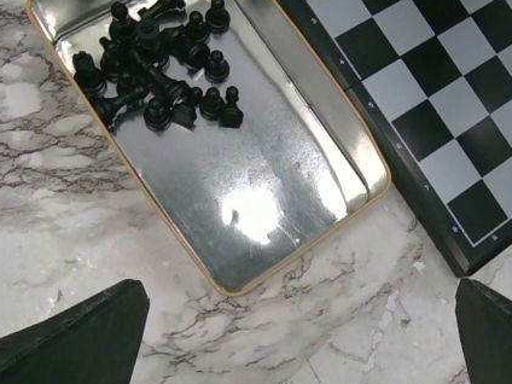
- Is the metal tin at pixel x=254, y=187 rightward of where the gripper currently is?
(A) Yes
(B) No
- (B)
- What is the remaining forward travel for the fingers to reach the metal tin at pixel x=254, y=187?
(A) 68 mm
(B) 99 mm
(C) 145 mm
(D) 46 mm
- (C)
